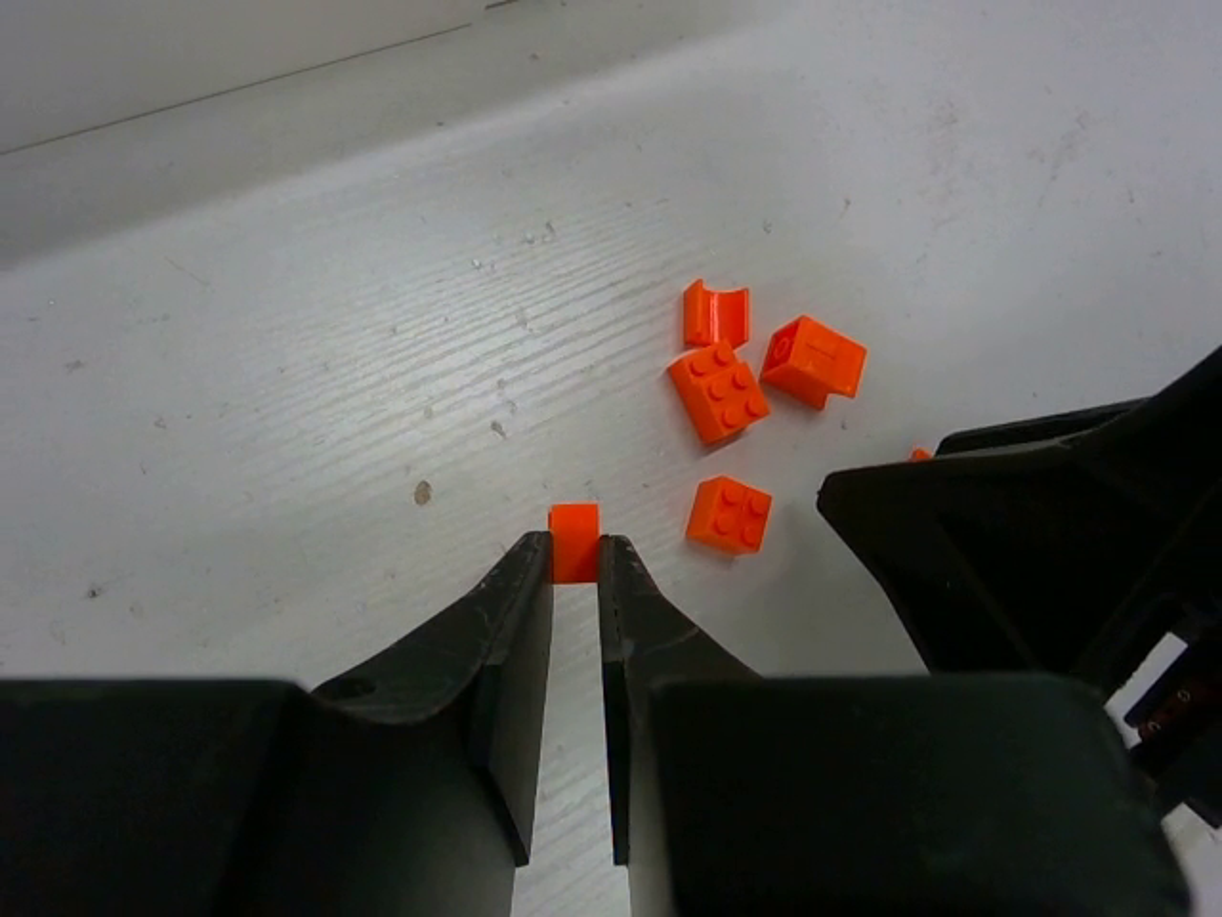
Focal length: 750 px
gripper opening for the small orange lego at (x=812, y=362): 2.6 centimeters.
deeper object, the small orange lego at (x=812, y=362) vs the small smooth orange brick at (x=569, y=520): The small orange lego.
